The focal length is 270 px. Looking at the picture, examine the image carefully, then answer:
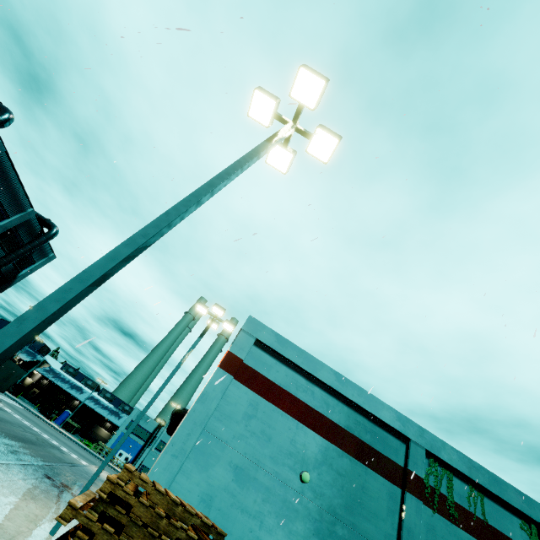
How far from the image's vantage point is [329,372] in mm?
15359

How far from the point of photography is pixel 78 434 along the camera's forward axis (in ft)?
199

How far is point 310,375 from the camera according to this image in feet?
49.6

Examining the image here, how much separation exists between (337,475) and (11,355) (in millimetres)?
14766

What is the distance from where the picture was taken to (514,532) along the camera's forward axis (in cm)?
1395

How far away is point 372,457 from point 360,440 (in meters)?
0.92

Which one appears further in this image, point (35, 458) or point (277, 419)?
point (35, 458)

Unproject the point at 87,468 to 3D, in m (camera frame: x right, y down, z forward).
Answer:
(-18.24, 19.84, 26.95)

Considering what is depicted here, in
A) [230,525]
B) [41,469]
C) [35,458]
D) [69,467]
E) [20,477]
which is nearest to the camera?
[230,525]

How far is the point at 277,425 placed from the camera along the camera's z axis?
13125 mm

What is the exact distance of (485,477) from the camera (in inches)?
586

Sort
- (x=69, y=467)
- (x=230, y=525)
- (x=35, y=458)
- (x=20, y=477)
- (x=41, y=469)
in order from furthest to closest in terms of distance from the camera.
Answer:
(x=69, y=467) → (x=35, y=458) → (x=41, y=469) → (x=20, y=477) → (x=230, y=525)

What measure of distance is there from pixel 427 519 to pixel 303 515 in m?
6.51

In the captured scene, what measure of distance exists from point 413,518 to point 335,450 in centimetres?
442

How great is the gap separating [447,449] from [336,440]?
22.6ft

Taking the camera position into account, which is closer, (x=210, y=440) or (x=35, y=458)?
(x=210, y=440)

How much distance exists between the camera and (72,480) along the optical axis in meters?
18.3

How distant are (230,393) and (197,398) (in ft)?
5.30

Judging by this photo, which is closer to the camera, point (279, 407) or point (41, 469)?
point (279, 407)

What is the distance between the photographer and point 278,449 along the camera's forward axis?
1258 centimetres

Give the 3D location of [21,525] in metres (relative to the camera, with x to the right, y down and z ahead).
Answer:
(-7.67, 7.88, 8.34)

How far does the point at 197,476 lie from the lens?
11062mm

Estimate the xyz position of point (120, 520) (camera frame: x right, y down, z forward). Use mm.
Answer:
(-2193, 3663, 3953)
